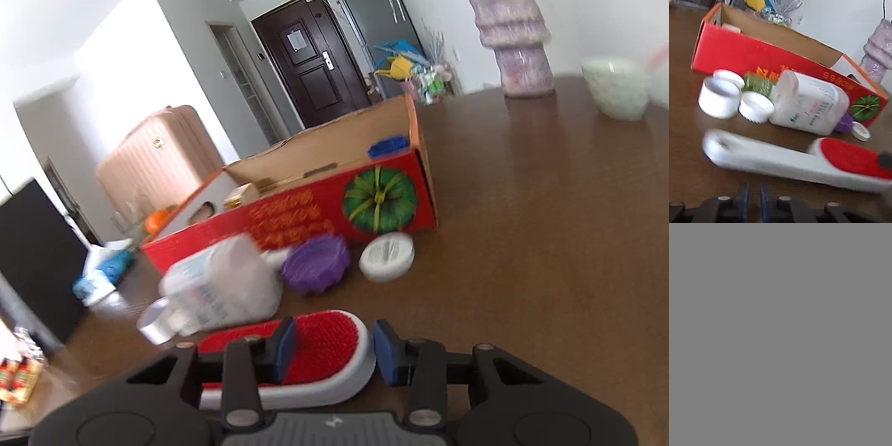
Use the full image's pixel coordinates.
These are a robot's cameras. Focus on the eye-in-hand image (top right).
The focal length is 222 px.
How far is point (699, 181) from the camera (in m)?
0.161
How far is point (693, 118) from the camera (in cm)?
21.2
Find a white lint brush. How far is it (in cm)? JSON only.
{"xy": [786, 162], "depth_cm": 17.6}
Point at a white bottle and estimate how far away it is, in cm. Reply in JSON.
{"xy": [813, 105], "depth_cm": 23.6}
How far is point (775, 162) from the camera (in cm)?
17.2
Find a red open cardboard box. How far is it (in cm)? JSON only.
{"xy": [756, 55], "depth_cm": 27.1}
